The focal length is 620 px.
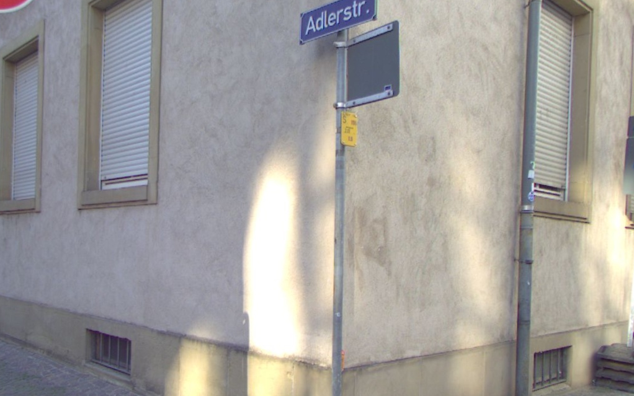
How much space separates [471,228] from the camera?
5.39 m

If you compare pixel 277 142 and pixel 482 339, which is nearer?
pixel 277 142

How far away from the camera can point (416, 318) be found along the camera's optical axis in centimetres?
475

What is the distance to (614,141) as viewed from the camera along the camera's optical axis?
799cm

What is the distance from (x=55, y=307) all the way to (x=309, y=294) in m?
4.21

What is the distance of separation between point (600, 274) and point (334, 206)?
4.75 m

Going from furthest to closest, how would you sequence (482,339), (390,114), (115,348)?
(115,348), (482,339), (390,114)

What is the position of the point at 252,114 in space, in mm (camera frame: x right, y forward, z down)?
(-510, 4837, -617)

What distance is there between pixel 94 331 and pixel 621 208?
6355mm

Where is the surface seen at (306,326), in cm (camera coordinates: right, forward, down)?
(-8, 429, 86)

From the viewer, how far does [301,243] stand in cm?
440

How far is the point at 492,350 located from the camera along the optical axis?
5619 mm

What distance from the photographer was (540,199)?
6339 mm

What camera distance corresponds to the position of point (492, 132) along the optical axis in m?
5.67

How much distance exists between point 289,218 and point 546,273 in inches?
127

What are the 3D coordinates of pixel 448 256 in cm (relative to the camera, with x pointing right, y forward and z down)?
(102, 512, 46)

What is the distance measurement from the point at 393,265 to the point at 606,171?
4274 millimetres

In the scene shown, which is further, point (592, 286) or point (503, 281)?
point (592, 286)

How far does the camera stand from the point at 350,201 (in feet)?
13.8

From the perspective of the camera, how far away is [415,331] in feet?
15.6

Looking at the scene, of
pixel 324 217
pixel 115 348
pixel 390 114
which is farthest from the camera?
pixel 115 348

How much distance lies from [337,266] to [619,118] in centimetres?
547

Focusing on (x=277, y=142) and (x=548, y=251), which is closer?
(x=277, y=142)
